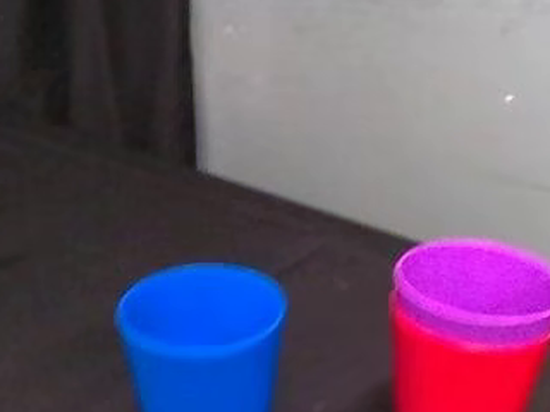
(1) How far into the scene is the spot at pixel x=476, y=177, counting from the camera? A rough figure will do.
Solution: 77 centimeters
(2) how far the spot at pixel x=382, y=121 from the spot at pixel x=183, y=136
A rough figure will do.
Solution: 30 centimeters
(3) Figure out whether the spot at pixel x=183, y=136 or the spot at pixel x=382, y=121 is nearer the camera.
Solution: the spot at pixel x=382, y=121
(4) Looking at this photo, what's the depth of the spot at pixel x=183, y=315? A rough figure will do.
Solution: 29 centimeters
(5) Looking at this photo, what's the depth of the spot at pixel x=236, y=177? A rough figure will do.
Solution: 102 centimeters
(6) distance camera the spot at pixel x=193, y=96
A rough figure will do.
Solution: 97 centimeters
